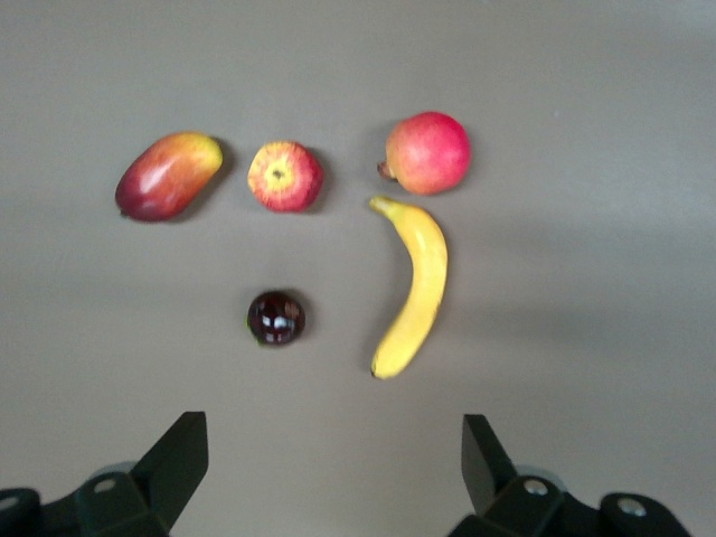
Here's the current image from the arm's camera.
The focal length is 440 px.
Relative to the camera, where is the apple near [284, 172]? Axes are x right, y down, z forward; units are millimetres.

(-71, -93, 399)

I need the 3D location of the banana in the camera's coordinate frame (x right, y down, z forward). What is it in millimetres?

(59, -38, 427)

